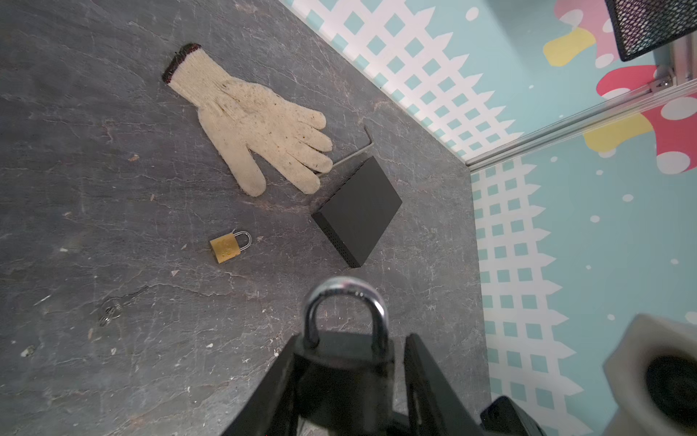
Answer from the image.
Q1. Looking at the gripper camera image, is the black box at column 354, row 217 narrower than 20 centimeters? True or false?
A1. True

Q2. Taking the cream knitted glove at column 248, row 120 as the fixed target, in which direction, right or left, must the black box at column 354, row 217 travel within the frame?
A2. left

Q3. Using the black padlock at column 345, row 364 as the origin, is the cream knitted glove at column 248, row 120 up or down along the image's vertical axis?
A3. up

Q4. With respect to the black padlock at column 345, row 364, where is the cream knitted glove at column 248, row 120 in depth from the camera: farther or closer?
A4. farther

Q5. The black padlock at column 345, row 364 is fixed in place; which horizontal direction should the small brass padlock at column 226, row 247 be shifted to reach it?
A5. right

